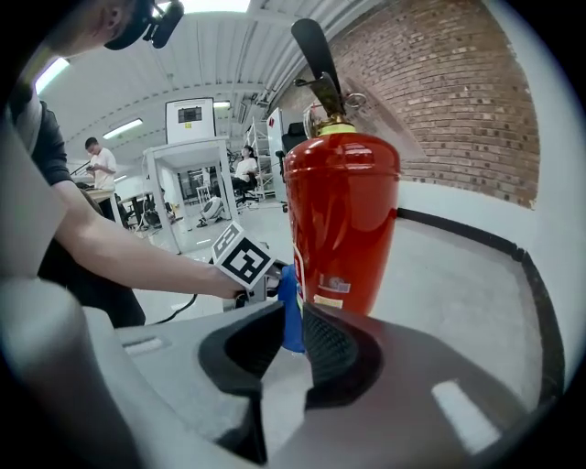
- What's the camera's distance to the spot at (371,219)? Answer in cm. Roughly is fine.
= 11
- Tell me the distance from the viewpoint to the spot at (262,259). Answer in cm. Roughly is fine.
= 20
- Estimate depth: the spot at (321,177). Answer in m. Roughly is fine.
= 0.11
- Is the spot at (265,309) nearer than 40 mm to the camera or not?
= No.
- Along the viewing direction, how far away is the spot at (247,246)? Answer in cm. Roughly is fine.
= 19
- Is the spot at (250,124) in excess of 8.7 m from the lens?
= No.
